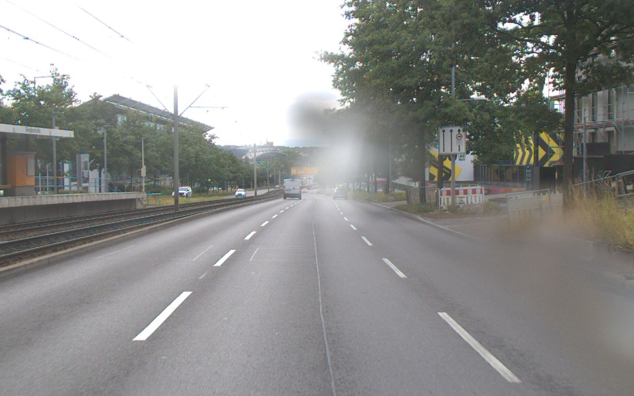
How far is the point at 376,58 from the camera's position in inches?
1485

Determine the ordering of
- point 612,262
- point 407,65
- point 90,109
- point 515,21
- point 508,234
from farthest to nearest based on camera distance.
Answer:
1. point 90,109
2. point 407,65
3. point 508,234
4. point 515,21
5. point 612,262

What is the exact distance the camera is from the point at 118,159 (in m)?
77.1

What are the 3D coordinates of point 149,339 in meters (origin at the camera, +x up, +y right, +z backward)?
(-1.30, -1.62, -6.66)

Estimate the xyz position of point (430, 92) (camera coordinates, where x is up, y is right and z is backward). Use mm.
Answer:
(5304, 5964, -36153)

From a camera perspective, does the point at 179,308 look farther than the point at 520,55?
No

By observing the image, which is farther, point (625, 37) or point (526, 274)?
point (625, 37)

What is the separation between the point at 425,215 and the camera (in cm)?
3169

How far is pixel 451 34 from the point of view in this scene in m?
19.1

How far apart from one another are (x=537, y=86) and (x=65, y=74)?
56278mm

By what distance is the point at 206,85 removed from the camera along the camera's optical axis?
41281 millimetres

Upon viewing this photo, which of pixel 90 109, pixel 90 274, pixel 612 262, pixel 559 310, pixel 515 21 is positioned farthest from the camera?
pixel 90 109

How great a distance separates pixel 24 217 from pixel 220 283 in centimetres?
2233

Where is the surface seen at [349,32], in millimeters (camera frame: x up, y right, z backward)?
(9284, 1900, -40168)

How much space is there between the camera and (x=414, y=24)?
18894 mm

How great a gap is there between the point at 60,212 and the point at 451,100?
19.5 metres

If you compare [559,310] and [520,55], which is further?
[520,55]

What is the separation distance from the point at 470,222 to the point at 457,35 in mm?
11154

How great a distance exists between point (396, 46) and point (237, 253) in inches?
862

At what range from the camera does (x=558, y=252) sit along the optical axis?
14.2 metres

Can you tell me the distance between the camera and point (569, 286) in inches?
413

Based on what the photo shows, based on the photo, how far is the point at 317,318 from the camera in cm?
781

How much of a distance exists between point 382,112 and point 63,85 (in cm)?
4376
